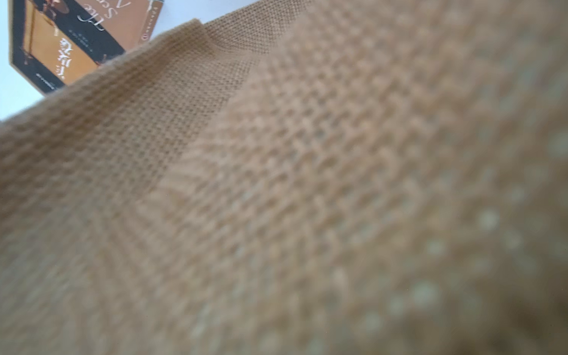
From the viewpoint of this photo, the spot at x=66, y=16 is 29.0 cm away.
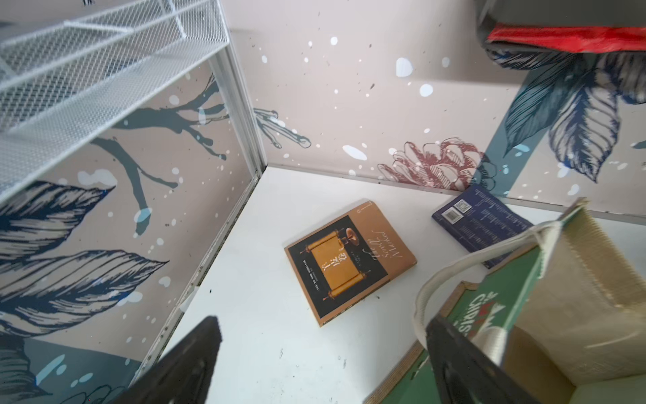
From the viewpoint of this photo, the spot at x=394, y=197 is 53.5 cm away.
